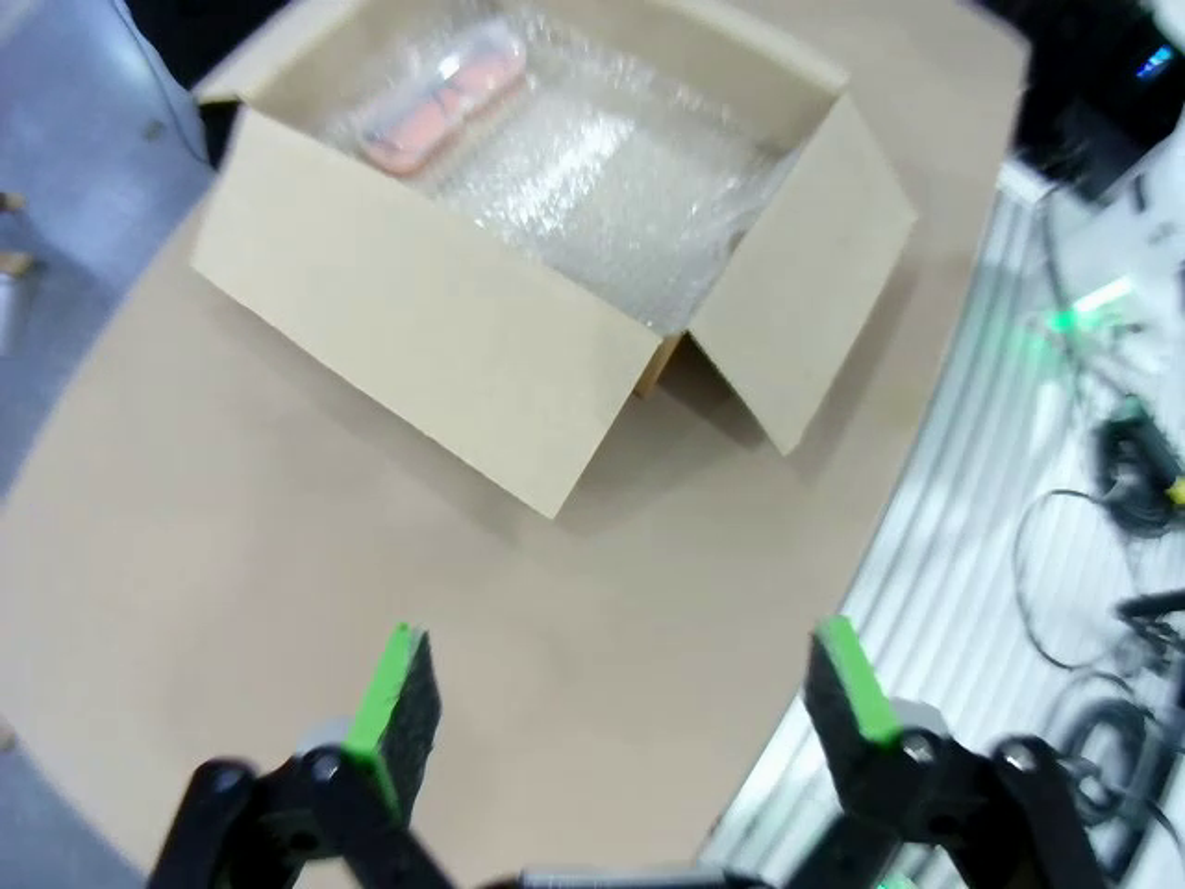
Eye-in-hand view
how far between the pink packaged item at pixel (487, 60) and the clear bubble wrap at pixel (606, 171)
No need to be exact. 15 cm
